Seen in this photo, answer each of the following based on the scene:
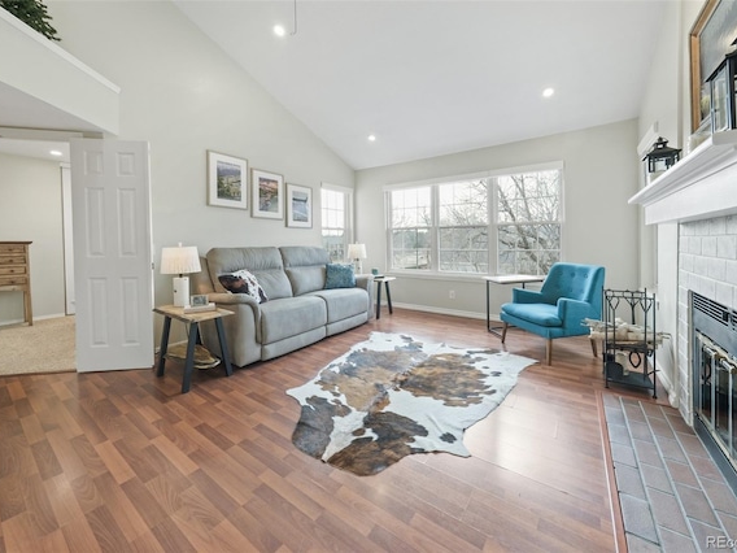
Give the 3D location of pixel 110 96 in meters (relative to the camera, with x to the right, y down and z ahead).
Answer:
(-2.26, -1.58, 2.85)

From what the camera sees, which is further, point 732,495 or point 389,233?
point 389,233

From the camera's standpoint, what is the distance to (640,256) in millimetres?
3500

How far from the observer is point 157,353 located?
3266 millimetres

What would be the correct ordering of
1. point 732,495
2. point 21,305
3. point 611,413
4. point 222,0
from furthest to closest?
point 21,305 > point 222,0 > point 611,413 > point 732,495

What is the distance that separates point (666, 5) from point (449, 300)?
12.2 ft

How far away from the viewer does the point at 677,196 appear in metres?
1.66

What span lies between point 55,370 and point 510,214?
5.30m

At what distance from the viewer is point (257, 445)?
178 cm

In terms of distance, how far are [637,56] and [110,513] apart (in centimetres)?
493

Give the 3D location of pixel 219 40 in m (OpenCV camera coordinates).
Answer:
(-1.72, -2.73, 3.74)

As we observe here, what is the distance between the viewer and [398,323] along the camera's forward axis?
4484mm

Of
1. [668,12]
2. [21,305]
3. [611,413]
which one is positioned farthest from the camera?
[21,305]

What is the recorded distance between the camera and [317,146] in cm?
518

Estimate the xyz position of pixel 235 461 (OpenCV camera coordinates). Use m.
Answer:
(-0.68, 0.95, 1.65)

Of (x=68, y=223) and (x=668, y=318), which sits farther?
(x=68, y=223)

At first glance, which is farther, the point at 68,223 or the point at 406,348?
the point at 68,223

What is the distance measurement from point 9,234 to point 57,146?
4.89 feet

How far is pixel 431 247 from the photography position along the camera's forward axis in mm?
5208

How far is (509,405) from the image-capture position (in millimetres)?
2166

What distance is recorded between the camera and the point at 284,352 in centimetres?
319

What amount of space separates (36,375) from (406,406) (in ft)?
10.4

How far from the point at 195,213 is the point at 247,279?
3.49 ft
